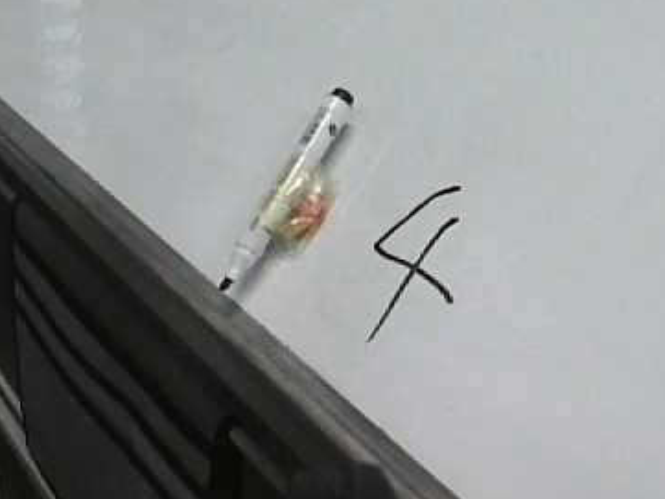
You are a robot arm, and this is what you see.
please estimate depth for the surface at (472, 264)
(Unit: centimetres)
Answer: It's 42.6 centimetres away.
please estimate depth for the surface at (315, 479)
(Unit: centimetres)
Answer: It's 10.9 centimetres away.
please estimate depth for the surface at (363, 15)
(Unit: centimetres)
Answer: It's 56.4 centimetres away.
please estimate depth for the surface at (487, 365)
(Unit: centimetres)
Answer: It's 39.2 centimetres away.
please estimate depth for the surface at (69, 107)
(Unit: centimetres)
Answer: It's 68.1 centimetres away.
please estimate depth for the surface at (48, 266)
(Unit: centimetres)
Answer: It's 81.5 centimetres away.
